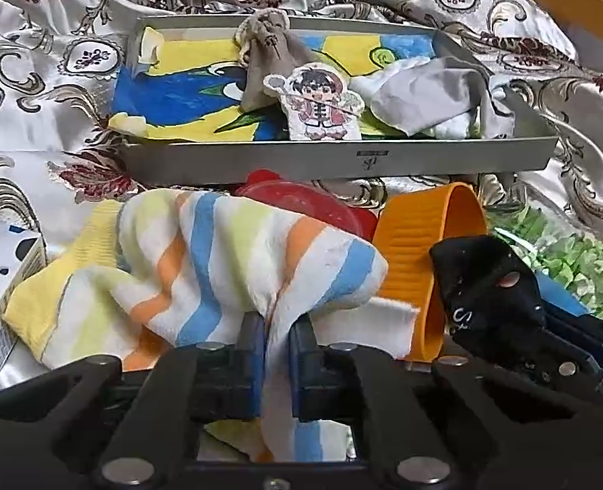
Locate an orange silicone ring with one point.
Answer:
[432,231]

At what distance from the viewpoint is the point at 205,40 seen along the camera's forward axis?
51.2 centimetres

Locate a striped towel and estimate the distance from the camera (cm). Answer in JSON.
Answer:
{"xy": [217, 266], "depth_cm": 16.1}

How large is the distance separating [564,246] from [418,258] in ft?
0.423

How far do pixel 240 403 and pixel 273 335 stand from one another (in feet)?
0.119

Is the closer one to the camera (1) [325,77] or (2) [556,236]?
(2) [556,236]

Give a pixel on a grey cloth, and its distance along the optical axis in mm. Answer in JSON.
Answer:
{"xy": [432, 95], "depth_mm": 418}

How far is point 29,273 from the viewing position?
222mm

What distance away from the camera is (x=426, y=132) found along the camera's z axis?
41.3cm

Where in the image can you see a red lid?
[305, 202]

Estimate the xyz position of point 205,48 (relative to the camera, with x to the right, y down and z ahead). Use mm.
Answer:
(-102, -210, 503)

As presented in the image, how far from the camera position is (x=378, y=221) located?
276 mm

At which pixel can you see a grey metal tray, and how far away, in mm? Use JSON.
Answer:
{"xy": [338, 161], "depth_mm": 352}

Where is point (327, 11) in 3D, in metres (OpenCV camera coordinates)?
(0.038, -0.319, 0.641)

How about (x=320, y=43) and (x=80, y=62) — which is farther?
(x=320, y=43)

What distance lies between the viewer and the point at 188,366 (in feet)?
0.311

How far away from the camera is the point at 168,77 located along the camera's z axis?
1.488ft

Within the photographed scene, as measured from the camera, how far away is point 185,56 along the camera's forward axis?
0.488 metres

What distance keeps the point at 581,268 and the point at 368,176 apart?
0.171 metres

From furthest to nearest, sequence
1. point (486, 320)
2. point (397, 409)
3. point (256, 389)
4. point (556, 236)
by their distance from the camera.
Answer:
point (556, 236) → point (486, 320) → point (256, 389) → point (397, 409)

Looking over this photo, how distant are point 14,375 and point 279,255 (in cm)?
14.4

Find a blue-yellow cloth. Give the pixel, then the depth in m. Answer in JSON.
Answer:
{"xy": [190, 91], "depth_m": 0.438}

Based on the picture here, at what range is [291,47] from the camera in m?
0.463
